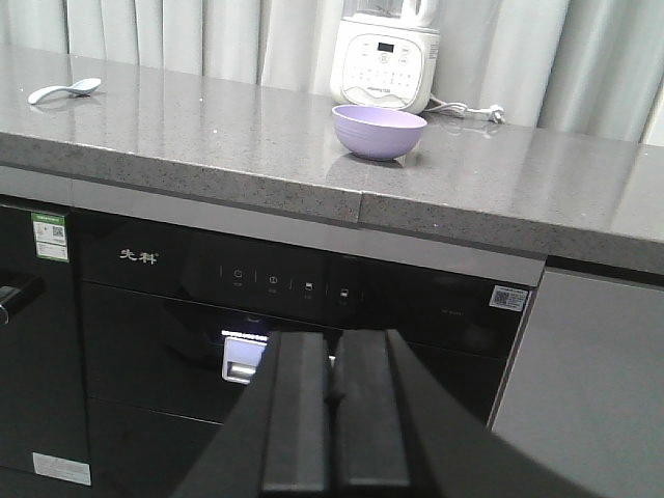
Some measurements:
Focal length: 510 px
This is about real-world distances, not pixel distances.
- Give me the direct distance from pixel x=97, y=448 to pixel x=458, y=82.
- 1001 millimetres.
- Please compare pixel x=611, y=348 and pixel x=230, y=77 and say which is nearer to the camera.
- Pixel x=611, y=348.
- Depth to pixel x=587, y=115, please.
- 1164 millimetres.
